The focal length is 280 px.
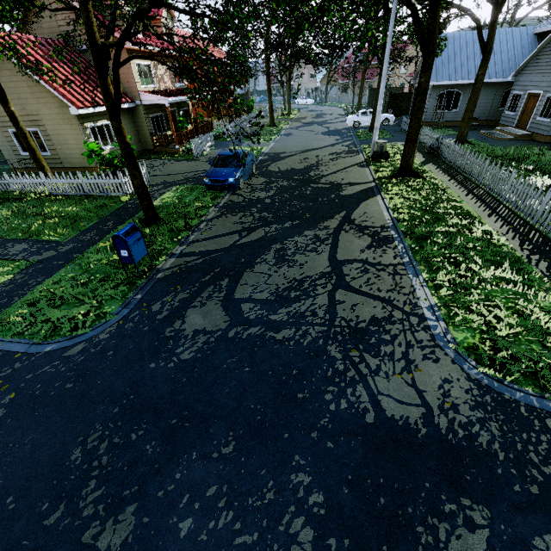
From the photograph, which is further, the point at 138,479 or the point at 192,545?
the point at 138,479

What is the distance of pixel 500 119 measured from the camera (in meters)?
21.8

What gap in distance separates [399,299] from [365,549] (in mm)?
4532

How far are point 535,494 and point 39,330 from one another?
8856 millimetres

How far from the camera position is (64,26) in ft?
54.7

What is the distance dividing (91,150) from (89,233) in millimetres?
5486

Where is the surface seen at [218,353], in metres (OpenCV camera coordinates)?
(-1.10, 1.49, 5.29)

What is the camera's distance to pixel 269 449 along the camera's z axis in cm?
386

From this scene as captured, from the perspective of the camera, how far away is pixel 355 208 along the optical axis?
1080 cm

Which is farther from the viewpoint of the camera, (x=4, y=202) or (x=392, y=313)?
(x=4, y=202)

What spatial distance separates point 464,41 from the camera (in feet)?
74.7

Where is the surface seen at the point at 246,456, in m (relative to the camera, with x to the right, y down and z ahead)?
(-0.40, 2.50, 3.80)

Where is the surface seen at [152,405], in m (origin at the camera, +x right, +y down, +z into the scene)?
(-1.99, 2.12, 4.47)

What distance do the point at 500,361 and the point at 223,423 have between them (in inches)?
191

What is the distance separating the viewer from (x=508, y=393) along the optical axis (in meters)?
4.37

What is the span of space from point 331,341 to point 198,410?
2.67m

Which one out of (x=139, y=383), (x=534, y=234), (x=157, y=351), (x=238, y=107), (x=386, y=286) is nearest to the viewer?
(x=139, y=383)

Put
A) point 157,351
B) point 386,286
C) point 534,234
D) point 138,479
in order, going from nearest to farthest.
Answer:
1. point 138,479
2. point 157,351
3. point 386,286
4. point 534,234

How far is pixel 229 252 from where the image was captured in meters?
8.44

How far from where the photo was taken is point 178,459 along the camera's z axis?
3814 mm

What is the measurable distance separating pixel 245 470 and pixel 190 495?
72cm

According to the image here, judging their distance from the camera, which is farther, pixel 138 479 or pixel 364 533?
pixel 138 479

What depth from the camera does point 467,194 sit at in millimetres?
11195
